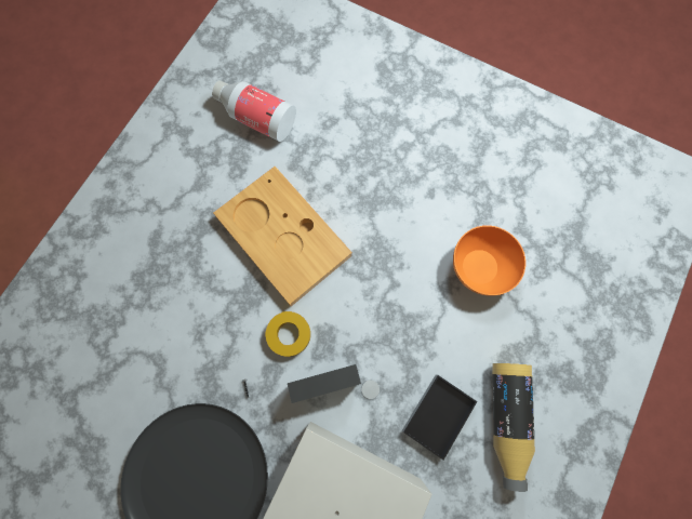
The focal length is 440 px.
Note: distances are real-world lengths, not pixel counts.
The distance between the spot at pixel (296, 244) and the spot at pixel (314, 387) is 21 cm.
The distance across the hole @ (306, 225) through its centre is 2 cm.
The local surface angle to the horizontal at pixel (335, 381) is 0 deg.
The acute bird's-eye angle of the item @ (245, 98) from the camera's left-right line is 28 deg.
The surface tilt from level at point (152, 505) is 0 deg.
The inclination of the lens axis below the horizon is 76 deg.
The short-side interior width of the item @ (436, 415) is 6 cm.
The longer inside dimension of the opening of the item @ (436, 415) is 9 cm.
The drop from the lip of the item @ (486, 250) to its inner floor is 5 cm.
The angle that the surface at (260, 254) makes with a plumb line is 90 deg.
